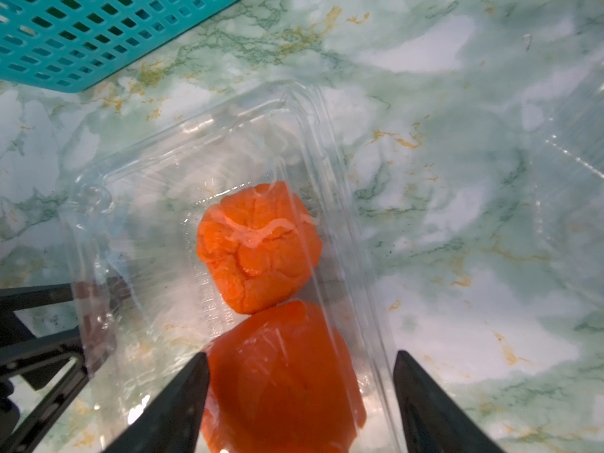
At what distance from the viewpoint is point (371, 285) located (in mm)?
157

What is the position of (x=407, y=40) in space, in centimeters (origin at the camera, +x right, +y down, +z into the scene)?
(6.5, -10.9, 15.8)

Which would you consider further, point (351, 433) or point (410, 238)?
point (410, 238)

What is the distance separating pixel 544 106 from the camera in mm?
144

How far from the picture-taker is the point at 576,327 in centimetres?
13.8

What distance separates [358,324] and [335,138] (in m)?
0.110

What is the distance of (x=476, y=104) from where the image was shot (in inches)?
5.92

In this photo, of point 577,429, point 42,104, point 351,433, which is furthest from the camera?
point 42,104

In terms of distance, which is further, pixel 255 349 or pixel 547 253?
pixel 547 253

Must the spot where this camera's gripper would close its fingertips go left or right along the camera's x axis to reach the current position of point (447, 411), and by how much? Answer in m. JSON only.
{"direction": "right", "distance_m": 0.041}

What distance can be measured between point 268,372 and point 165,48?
0.223 m

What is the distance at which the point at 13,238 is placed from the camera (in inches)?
8.26

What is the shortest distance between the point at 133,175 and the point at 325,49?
0.541 ft

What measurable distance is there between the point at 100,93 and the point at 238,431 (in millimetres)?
247

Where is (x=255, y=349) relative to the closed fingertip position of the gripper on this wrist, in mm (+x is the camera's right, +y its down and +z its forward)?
(-17, 0, 13)

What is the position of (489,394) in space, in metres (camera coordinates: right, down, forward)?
(0.102, 0.086, 0.144)

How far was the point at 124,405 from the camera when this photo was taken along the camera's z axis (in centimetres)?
18.4

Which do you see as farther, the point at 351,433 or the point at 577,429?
the point at 577,429

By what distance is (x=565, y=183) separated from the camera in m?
0.142

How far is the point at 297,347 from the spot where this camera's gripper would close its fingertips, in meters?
0.015

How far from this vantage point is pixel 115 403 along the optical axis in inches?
7.29

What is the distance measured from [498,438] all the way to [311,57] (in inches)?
9.31

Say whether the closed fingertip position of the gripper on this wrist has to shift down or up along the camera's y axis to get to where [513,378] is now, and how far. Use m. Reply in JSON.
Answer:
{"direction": "down", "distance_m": 0.028}

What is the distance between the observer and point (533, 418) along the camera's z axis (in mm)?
140

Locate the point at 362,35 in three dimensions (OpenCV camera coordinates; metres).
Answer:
(0.039, -0.115, 0.163)

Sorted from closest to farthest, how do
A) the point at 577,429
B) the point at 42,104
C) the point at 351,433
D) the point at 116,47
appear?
the point at 351,433 < the point at 577,429 < the point at 116,47 < the point at 42,104
